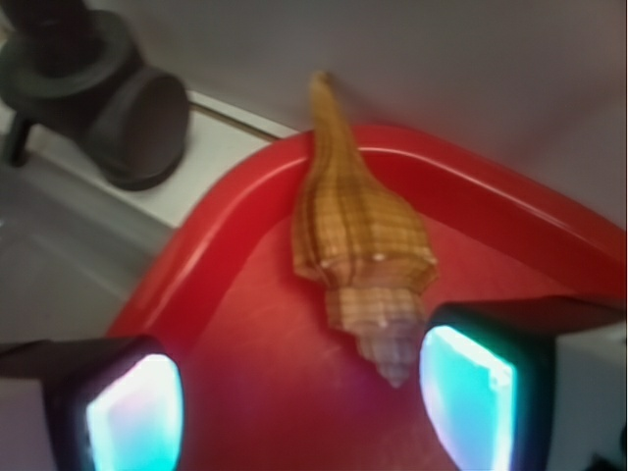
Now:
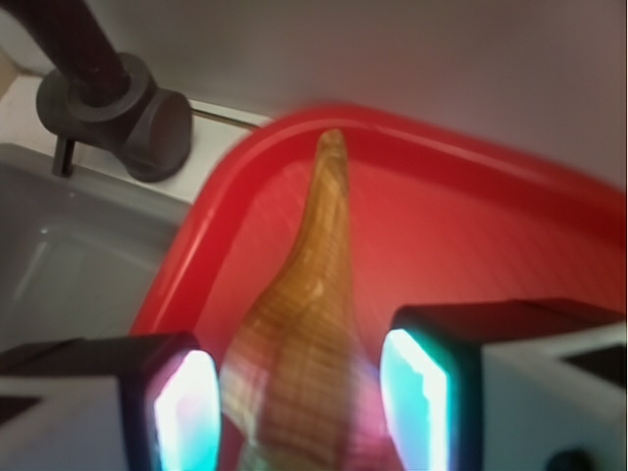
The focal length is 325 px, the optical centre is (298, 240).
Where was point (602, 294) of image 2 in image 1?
out of view
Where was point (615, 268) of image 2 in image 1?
out of view
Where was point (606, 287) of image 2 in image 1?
out of view
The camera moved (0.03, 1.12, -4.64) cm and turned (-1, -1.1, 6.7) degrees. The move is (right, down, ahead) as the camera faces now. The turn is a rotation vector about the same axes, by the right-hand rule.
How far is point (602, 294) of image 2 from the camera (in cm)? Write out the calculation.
Match in image 1: out of view, so can't triangulate
Estimated depth ≈ 12.9 cm
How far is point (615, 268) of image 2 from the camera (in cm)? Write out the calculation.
Match in image 1: out of view, so can't triangulate
Estimated depth ≈ 13.2 cm
